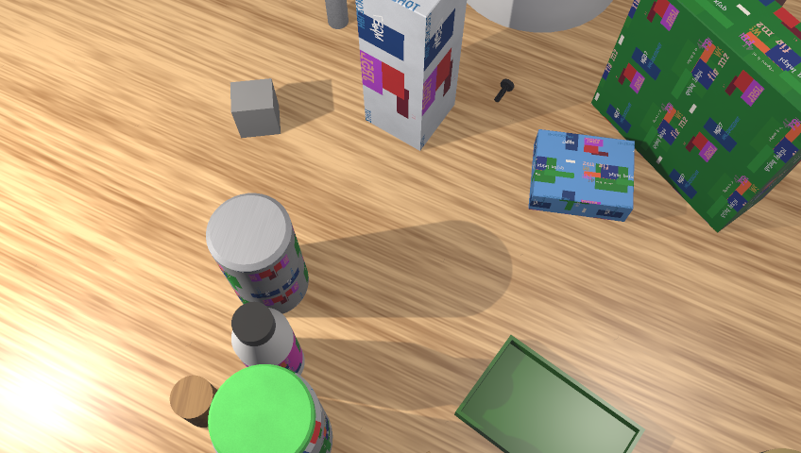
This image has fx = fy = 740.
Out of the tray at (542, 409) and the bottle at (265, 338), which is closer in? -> bottle
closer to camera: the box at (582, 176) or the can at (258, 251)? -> can
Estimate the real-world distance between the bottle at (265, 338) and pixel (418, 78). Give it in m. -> 0.252
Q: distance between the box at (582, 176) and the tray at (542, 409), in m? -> 0.216
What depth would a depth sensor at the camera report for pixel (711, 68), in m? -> 0.580
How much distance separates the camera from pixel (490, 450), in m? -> 0.615
